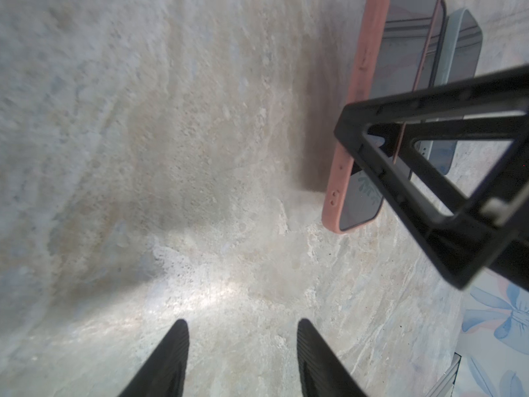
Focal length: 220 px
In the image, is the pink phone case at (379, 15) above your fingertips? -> Yes.
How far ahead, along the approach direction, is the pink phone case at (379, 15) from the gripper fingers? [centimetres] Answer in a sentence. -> Moving straight along its axis, the tool tip reaches the level of the pink phone case at (379, 15) after 6.4 cm.
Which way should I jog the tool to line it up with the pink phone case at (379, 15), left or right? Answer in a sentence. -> Relative to the end effector, the pink phone case at (379, 15) falls on the right.
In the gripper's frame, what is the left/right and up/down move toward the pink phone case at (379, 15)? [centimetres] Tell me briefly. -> Go 6.4 cm to the right and 11.4 cm up.
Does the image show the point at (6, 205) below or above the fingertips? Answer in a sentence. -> The point at (6, 205) appears above the fingertips in the image.
